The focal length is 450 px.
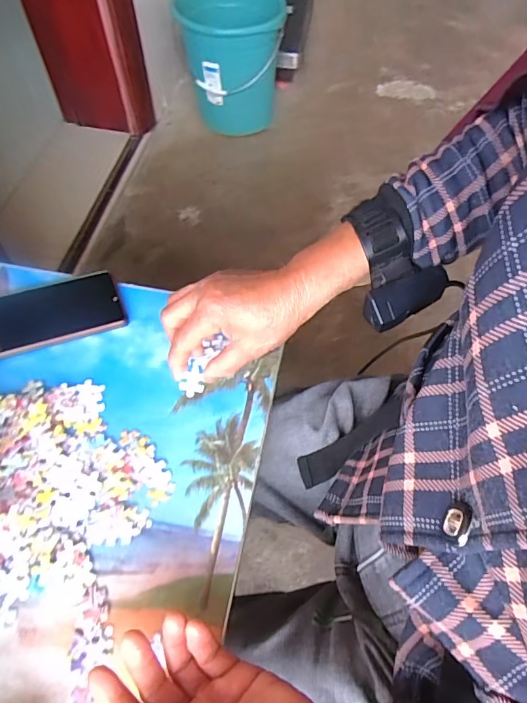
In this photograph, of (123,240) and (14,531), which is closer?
(14,531)

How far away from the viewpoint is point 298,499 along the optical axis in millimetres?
452

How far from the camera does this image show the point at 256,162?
1.489 meters

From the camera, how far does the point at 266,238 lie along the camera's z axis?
130.6 centimetres

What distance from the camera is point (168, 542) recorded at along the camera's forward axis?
0.355 metres

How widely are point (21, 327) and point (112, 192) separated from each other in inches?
38.08

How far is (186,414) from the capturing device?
423 mm

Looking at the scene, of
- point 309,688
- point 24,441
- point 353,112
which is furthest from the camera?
point 353,112

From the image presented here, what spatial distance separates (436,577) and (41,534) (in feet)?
0.956

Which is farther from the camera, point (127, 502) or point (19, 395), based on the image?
point (19, 395)

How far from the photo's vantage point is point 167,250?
1.260 m

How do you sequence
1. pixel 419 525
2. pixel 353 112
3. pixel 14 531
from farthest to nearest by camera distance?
pixel 353 112
pixel 14 531
pixel 419 525

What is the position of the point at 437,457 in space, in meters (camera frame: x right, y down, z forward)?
(0.102, 0.062, 0.252)

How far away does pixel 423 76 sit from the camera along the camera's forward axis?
5.860 ft

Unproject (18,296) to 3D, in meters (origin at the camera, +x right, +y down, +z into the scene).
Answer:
(-0.248, -0.053, 0.487)

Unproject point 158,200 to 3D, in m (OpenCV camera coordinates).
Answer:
(-0.290, -0.413, 1.342)

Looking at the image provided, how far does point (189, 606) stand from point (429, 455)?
0.703 feet

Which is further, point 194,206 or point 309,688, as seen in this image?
point 194,206

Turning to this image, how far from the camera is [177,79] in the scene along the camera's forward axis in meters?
1.564

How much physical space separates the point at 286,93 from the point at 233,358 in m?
1.532

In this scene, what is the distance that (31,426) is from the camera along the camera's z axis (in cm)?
39.8

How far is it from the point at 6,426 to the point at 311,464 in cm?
27.3

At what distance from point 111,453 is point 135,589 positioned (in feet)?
0.380
